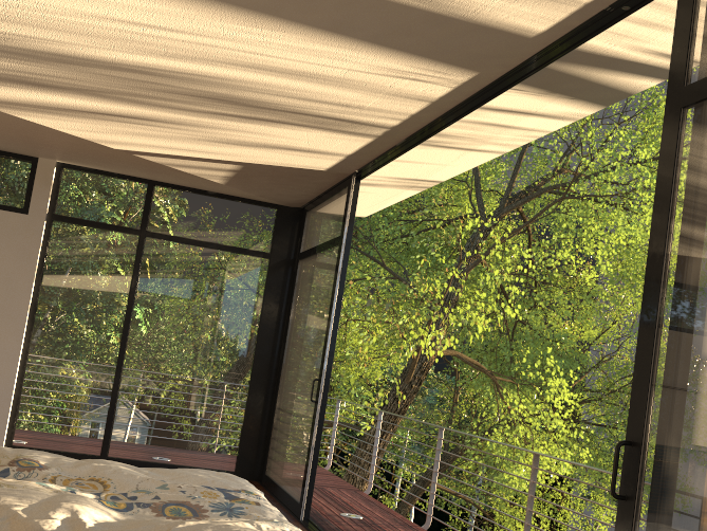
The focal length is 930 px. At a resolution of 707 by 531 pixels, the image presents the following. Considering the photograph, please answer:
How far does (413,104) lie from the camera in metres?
4.72

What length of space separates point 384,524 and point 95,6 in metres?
4.69

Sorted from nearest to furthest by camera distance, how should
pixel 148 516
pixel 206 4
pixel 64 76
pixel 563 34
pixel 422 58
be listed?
pixel 148 516 → pixel 206 4 → pixel 563 34 → pixel 422 58 → pixel 64 76

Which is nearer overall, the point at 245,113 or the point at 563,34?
the point at 563,34

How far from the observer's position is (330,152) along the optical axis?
5994 mm

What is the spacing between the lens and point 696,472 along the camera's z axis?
2.38 metres

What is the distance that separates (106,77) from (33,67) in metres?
0.32

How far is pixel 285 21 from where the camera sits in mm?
3478

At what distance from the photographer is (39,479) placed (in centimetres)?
308

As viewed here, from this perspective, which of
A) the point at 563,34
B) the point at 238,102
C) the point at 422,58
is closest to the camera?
the point at 563,34

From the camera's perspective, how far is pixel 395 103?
470cm

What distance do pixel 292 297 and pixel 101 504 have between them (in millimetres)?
5557

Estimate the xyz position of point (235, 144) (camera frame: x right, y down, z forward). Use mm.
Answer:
(-722, -739, 5732)

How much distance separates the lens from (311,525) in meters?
6.38

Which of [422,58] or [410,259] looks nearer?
[422,58]

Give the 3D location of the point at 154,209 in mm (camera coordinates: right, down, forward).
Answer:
(-1749, -488, 8264)

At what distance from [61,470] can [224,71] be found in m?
1.85

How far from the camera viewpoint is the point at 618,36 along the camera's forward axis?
12.0 feet

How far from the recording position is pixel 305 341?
24.2 feet

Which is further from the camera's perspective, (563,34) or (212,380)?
(212,380)

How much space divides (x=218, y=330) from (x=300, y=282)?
93 cm

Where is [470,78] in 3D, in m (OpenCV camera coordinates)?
(0.53, -0.85, 4.24)

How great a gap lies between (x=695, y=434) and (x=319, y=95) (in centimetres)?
270
